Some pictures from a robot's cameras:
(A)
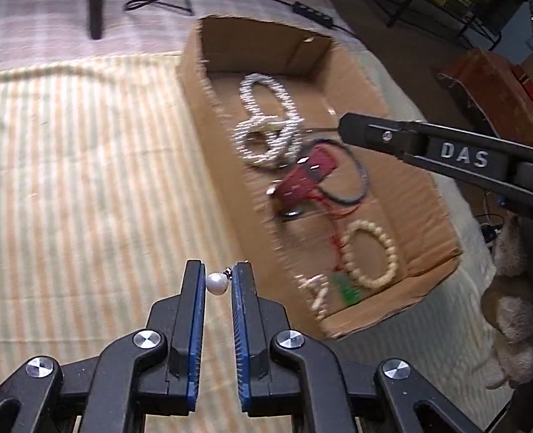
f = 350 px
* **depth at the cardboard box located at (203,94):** 0.222 metres
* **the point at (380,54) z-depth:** 1.343 metres
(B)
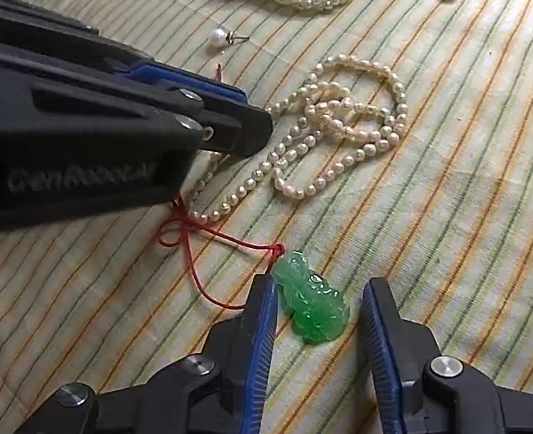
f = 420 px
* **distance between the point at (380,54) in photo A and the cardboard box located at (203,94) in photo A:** 1.393 metres
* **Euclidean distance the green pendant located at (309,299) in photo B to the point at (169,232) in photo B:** 0.055 metres
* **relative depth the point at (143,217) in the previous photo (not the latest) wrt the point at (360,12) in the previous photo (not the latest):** -1.298 metres
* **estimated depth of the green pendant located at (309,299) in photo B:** 0.125 metres
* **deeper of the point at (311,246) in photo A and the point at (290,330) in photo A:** the point at (311,246) in photo A
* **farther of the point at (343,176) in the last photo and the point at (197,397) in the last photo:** the point at (343,176) in the last photo
